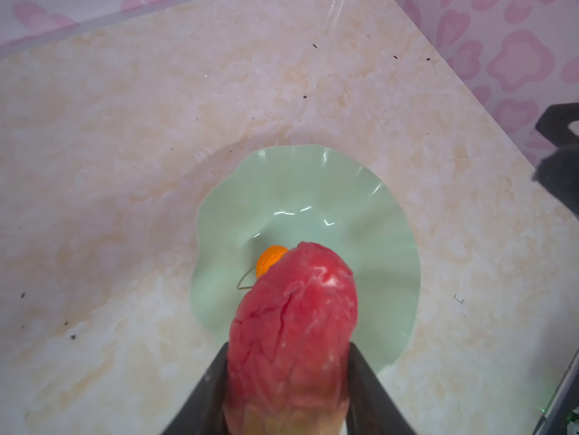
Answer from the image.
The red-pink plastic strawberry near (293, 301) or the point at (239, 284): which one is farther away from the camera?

the point at (239, 284)

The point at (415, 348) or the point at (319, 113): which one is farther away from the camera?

the point at (319, 113)

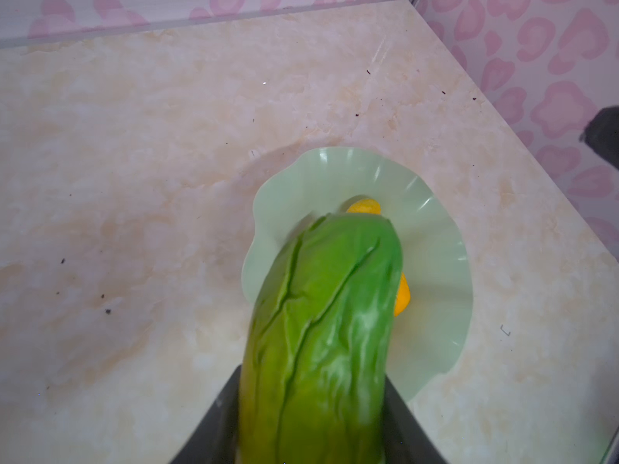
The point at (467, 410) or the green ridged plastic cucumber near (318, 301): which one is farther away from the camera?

the point at (467, 410)

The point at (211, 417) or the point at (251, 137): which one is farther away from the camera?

the point at (251, 137)

